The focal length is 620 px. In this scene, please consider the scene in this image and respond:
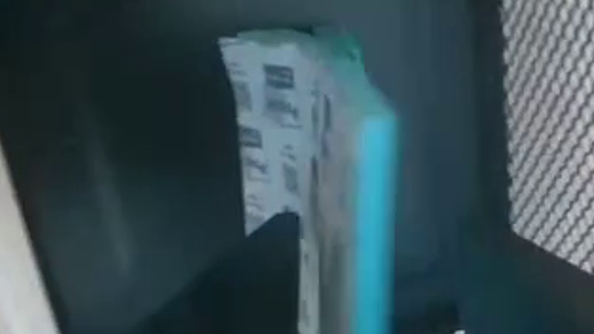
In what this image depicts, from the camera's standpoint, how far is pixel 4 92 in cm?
11.6

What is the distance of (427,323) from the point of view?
6.26 inches

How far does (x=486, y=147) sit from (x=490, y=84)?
1.5 centimetres

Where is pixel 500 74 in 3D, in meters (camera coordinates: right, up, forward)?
(0.047, 0.021, 0.140)

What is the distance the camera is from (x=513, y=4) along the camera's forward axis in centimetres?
12.8

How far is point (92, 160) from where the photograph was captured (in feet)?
0.41

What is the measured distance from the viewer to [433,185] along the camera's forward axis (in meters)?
0.15

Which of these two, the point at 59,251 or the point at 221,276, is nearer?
the point at 221,276

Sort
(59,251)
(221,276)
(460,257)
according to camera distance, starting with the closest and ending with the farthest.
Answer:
(221,276), (460,257), (59,251)

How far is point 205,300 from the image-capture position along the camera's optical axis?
0.07m

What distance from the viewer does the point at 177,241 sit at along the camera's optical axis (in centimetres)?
13.5

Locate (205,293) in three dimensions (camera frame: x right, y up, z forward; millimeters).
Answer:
(-10, -15, 75)

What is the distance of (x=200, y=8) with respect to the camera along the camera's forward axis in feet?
0.40

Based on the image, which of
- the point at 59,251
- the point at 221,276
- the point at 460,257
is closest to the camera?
the point at 221,276

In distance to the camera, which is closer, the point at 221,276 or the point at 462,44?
the point at 221,276

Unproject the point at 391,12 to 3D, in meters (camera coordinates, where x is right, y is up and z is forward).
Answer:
(0.021, 0.033, 0.132)

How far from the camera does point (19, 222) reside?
12.4 cm

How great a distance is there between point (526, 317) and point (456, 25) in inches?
3.08

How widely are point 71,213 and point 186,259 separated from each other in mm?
25

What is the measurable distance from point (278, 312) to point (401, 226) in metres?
0.07

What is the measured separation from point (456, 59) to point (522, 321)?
0.08 metres

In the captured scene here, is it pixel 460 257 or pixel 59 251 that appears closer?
pixel 460 257

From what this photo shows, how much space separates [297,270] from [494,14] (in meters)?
0.08
